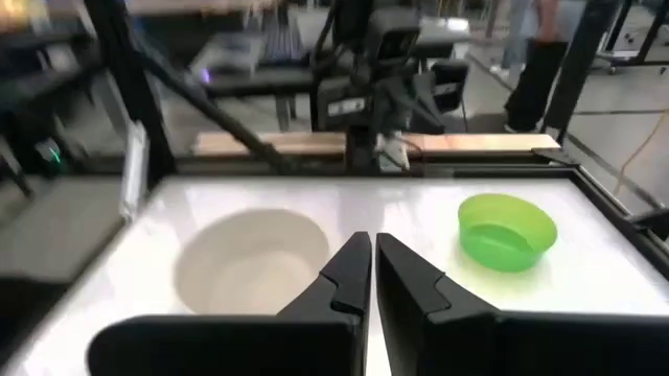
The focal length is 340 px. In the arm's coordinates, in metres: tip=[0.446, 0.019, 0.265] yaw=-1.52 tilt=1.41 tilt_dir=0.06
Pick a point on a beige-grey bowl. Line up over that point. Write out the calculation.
Beige-grey bowl: at (252, 273)
Going straight down, the gripper lands: below the picture
Offset right in the picture ~ -0.113 m
Offset up in the picture ~ 0.216 m
Picture right, in the arm's axes = (cos(yaw), sin(yaw)) = (cos(-1.52), sin(-1.52)) = (0.051, -0.999)
Picture up, in the arm's axes = (-sin(yaw), cos(yaw)) = (0.999, 0.051)
Move = offset right * picture right + offset up * picture up = -0.113 * (0.051, -0.999) + 0.216 * (0.999, 0.051) = (0.210, 0.124) m
Goal = tip + move = (0.446, 0.019) + (0.210, 0.124) = (0.656, 0.143) m
Length of the move = sqrt(0.210**2 + 0.124**2) = 0.244 m
Lined up already (within 0.02 m)? 0.244 >= 0.02, so no
